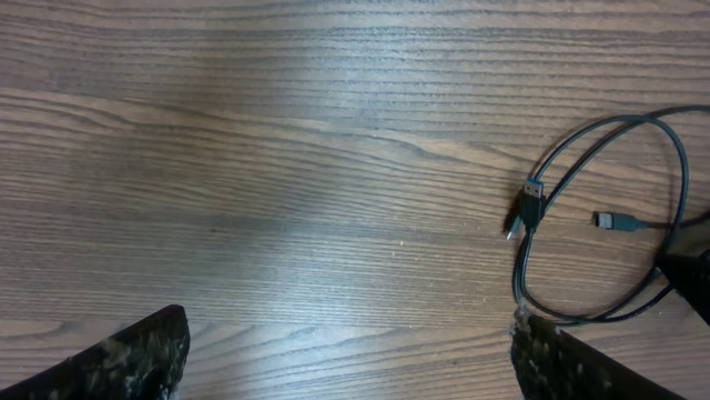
<question>More than 20 inches between the camera and the surface at (142, 221)?</question>
<answer>no</answer>
<question>How much distance separates the camera from the surface at (423, 229)?</question>
<answer>11.2 inches</answer>
<question>What's the camera-distance offset of the surface at (549, 163) beyond the surface at (97, 170)?</question>
<answer>1.7 inches</answer>
<question>Give me the direct distance from the surface at (202, 336) to the surface at (423, 229).</question>
<answer>7.6 inches</answer>
<question>I need to know if the surface at (40, 206) is closer than 20 inches to the camera.</question>
<answer>yes</answer>
